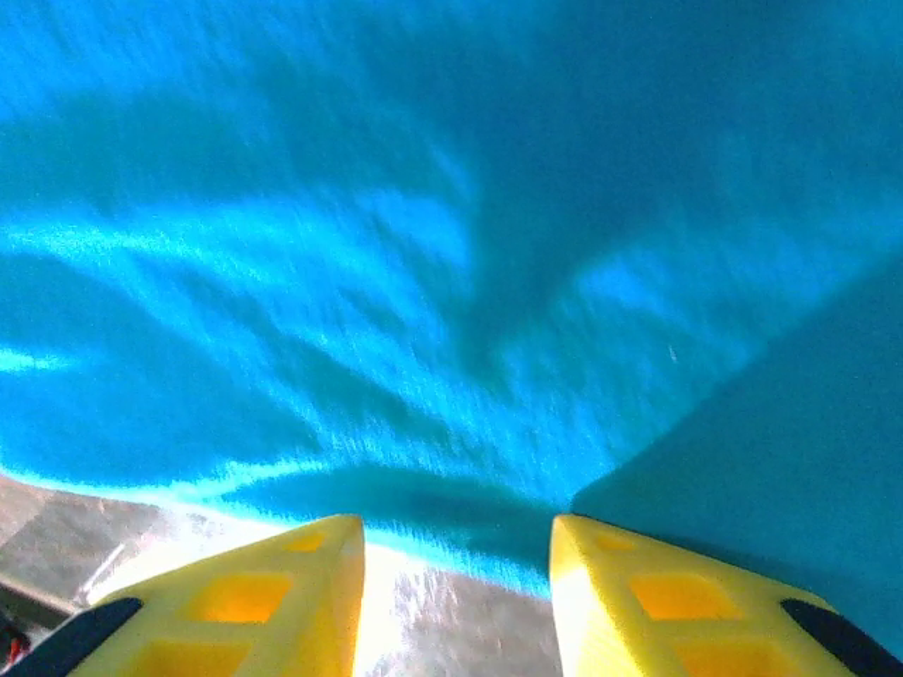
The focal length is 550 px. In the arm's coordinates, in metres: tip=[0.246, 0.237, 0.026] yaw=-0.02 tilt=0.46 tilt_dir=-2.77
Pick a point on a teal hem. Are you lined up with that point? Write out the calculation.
Teal hem: at (409, 539)
Where the gripper would land: (476, 508)
Offset right in the picture ≈ -0.013 m
Offset up in the picture ≈ -0.013 m
Picture right, in the arm's axes = (cos(yaw), sin(yaw)) = (cos(-0.02), sin(-0.02)) = (1.000, -0.020)
Picture up, in the arm's axes = (-sin(yaw), cos(yaw)) = (0.020, 1.000)
Move = offset right × picture right + offset up × picture up = -0.013 × (1.000, -0.020) + (-0.013) × (0.020, 1.000) = (-0.013, -0.013) m
Goal = tip + move = (0.246, 0.237) + (-0.013, -0.013) = (0.233, 0.224) m
Distance to move = √((-0.013)² + (-0.013)²) = 0.018 m
Lined up (within 0.02 m)? 0.018 < 0.02, so yes
